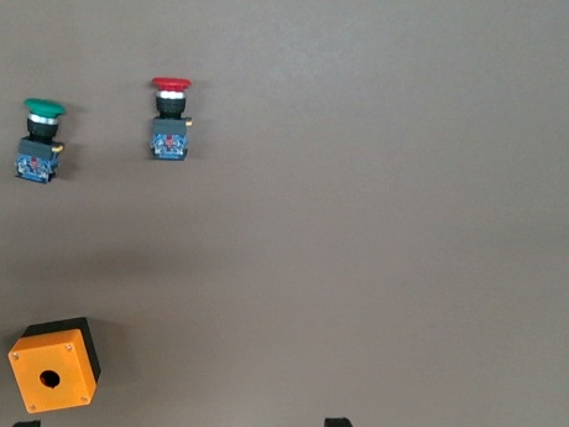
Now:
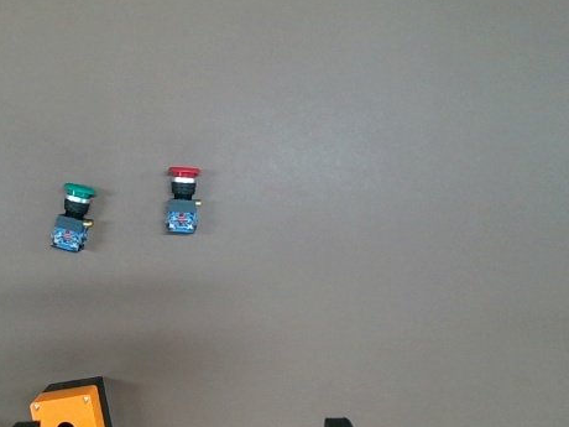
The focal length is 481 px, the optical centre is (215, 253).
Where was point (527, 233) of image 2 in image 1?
[567, 157]
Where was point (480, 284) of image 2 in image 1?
[506, 215]
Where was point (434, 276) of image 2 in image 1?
[456, 206]
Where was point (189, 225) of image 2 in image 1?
[179, 150]
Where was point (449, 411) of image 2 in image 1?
[456, 347]
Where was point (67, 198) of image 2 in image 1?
[30, 118]
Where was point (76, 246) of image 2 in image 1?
[45, 176]
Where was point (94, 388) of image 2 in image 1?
[78, 332]
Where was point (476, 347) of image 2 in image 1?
[492, 282]
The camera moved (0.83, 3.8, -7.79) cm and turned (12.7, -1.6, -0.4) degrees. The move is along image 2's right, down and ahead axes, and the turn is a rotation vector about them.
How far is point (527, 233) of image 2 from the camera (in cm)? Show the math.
In image 1: (567, 157)
Lens distortion: small
Corrected for the turn = (567, 157) rotated by (-12.7, 1.6, 0.4) degrees = (581, 267)
Shift in x = 581 - 527 = 54 px
Pixels from centre = 581 - 215 = 366 px
Depth = (focal length × move right - pixels from centre × move ahead) / shift = (481 × 0.83 - 366 × (-7.79)) / 54 = (399.23 - (-2851.14)) / 54 = 3250.37 / 54 = 60.2 cm
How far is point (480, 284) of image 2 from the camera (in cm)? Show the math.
In image 1: (506, 215)
Lens distortion: small
Corrected for the turn = (506, 215) rotated by (-12.7, 1.6, 0.4) degrees = (527, 325)
Shift in x = 527 - 480 = 47 px
Pixels from centre = 527 - 215 = 312 px
Depth = (focal length × move right - pixels from centre × move ahead) / shift = (481 × 0.83 - 312 × (-7.79)) / 47 = (399.23 - (-2430.48)) / 47 = 2829.71 / 47 = 60.2 cm
